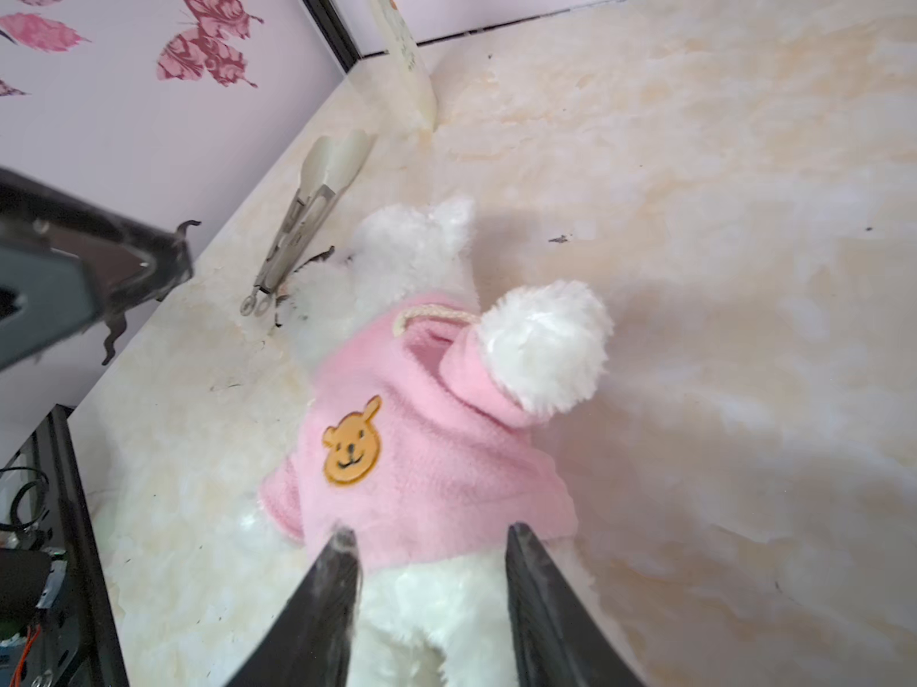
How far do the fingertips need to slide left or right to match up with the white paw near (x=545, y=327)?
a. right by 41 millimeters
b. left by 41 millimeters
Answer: a
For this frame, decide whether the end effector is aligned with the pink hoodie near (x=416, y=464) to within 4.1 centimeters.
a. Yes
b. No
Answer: a
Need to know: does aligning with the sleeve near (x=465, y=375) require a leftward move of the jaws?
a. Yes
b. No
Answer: b
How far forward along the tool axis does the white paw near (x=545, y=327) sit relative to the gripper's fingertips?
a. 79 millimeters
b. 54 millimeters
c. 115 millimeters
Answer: b
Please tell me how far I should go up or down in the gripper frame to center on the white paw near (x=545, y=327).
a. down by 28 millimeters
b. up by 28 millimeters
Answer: b
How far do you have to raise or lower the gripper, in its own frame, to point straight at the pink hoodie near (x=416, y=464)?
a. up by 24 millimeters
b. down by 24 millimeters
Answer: b
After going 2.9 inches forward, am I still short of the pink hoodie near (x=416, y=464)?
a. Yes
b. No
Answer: b
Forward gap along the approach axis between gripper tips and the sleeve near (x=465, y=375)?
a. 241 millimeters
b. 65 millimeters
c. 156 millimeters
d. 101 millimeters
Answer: b
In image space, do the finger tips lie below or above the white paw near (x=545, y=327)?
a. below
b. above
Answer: a
